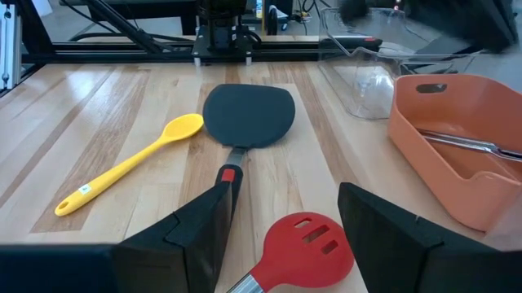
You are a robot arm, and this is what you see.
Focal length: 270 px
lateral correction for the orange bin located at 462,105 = Right.
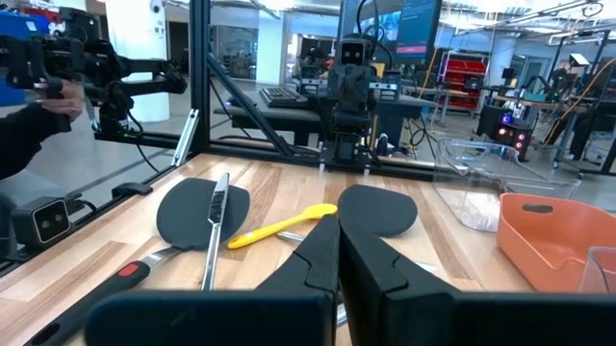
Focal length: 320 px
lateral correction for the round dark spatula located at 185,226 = Left.
